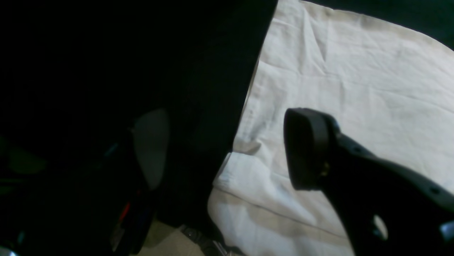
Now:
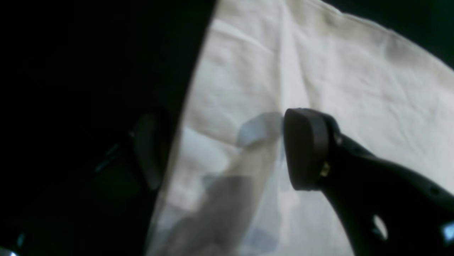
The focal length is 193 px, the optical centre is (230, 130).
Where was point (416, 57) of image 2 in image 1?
[381, 24]
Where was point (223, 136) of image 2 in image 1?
[278, 65]
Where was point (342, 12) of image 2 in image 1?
[333, 9]
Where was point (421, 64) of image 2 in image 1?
[384, 28]
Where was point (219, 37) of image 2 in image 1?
[274, 26]
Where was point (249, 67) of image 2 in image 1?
[289, 36]
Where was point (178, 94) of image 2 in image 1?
[257, 49]
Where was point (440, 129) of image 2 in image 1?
[403, 58]
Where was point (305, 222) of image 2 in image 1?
[324, 104]
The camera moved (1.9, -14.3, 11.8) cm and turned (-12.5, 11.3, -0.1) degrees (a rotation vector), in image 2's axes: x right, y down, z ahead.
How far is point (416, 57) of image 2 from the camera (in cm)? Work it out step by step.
Same point in image 1: (381, 24)
Lens distortion: small
With the camera's turn undone = (381, 24) rotated by (12.5, -11.3, 0.1) degrees = (344, -19)
Disparity in y = -19 - 57 = -76 px
Pixels from centre = -19 - 130 = -149 px
Depth = (focal length * move down - pixels from centre * move ahead) / disparity = (193 * (-14.3) - (-149) * 11.8) / (-76) = (-2759.9 - (-1758.2)) / (-76) = -1001.7 / (-76) = 13.2 cm
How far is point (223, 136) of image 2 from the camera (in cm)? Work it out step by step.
Same point in image 1: (278, 65)
Lens distortion: small
With the camera's turn undone = (278, 65) rotated by (12.5, -11.3, 0.1) degrees = (242, 16)
Disparity in y = 16 - 136 = -120 px
Pixels from centre = 16 - 130 = -114 px
Depth = (focal length * move down - pixels from centre * move ahead) / disparity = (193 * (-14.3) - (-114) * 11.8) / (-120) = (-2759.9 - (-1345.2)) / (-120) = -1414.7 / (-120) = 11.8 cm
